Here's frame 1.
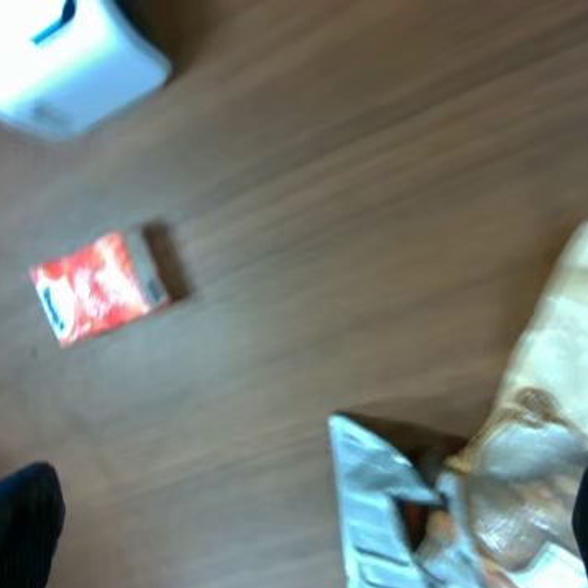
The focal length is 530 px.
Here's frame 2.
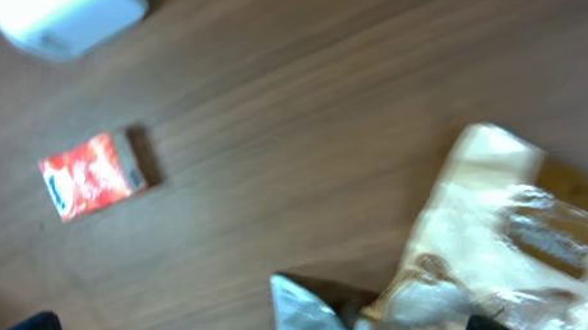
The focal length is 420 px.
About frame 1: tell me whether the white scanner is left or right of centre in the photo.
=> Left.
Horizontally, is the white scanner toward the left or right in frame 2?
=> Left.
